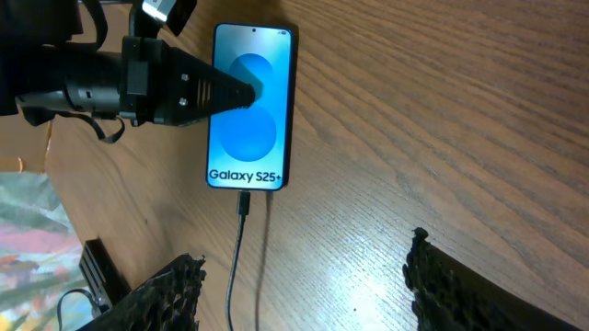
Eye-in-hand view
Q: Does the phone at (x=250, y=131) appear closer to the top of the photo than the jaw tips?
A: Yes.
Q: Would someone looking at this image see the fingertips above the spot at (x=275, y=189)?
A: No.
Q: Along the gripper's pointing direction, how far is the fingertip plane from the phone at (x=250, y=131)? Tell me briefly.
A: It's 198 mm.
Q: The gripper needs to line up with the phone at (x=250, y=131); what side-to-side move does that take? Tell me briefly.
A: Looks like 40 mm left.
